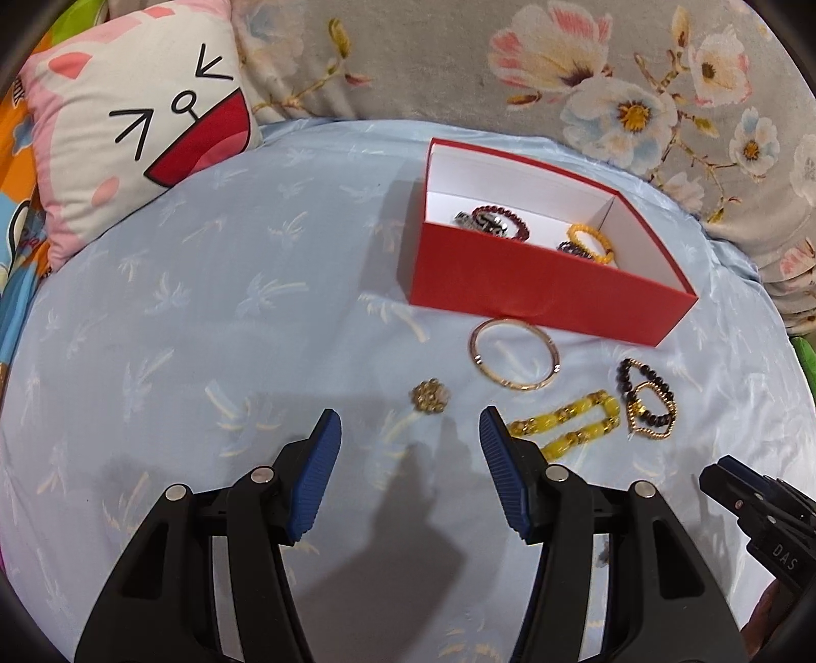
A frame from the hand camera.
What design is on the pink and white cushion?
A laughing cartoon face
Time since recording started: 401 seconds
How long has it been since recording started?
It has been 401 seconds since recording started.
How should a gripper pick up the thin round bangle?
Pinch its rim gently so that it doesn't bend or get scratched.
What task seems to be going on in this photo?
Bracelets and other jewellery seem to be getting sorted into or out of an open box.
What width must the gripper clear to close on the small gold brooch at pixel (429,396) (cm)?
About 2.0 centimetres.
